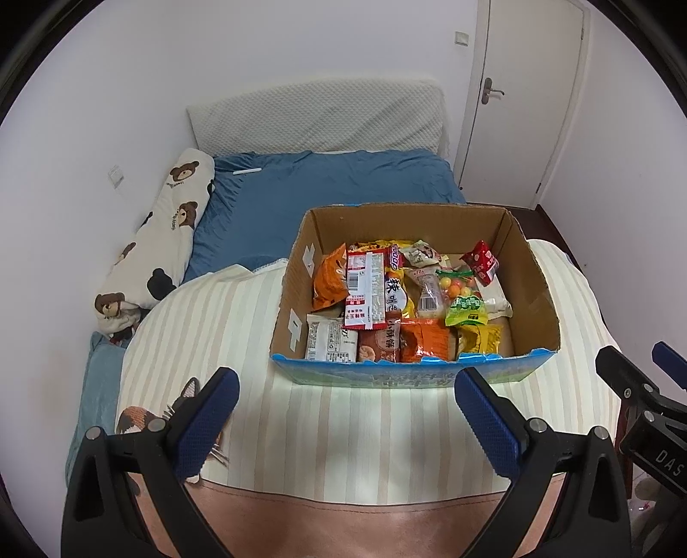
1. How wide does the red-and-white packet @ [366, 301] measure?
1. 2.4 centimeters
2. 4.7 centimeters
2.
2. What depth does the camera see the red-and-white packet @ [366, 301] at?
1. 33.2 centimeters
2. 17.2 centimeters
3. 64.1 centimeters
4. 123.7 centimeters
1.
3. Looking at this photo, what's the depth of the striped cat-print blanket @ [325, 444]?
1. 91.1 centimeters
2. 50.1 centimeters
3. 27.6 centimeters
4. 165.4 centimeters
3.
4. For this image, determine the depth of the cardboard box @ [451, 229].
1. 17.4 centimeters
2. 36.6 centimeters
2.
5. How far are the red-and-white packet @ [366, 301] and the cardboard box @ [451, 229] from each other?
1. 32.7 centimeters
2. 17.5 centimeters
2.
